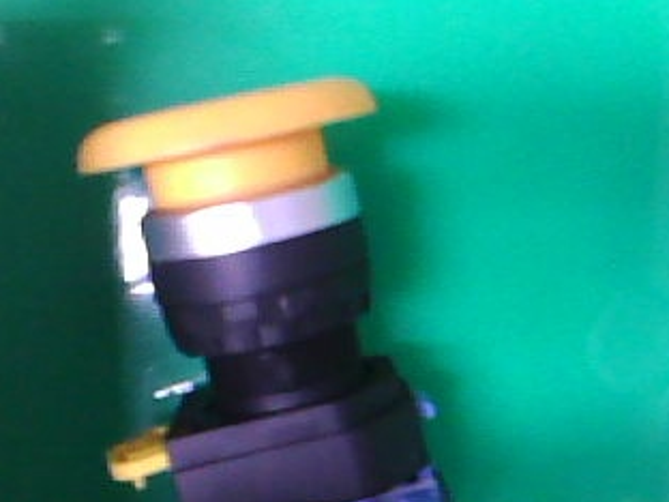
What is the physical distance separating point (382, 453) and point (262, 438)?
1.6cm

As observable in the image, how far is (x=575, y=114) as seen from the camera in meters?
0.165

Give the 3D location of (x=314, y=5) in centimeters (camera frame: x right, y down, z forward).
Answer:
(-0.3, -3.6, 16.2)

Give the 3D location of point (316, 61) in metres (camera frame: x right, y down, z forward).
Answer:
(-0.003, -0.028, 0.162)

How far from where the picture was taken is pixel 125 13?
6.29 inches

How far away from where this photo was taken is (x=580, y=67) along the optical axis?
0.540 feet

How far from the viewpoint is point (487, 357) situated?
0.542 ft

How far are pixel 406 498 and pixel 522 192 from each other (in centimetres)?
5.5

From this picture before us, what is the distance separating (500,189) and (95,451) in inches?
2.92

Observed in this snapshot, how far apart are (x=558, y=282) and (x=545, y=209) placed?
1.2cm

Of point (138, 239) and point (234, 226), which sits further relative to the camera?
point (138, 239)

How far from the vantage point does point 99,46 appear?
0.523 feet

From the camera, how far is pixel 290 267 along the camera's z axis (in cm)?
12.9

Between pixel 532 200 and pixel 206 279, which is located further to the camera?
pixel 532 200

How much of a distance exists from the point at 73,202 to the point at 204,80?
26mm

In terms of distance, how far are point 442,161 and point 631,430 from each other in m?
0.053

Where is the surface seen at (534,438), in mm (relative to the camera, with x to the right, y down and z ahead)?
(32, 30, 166)

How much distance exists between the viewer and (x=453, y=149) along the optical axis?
16.4cm

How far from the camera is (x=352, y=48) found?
6.39 inches

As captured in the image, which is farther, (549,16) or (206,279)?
(549,16)

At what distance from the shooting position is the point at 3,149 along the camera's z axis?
0.159 meters
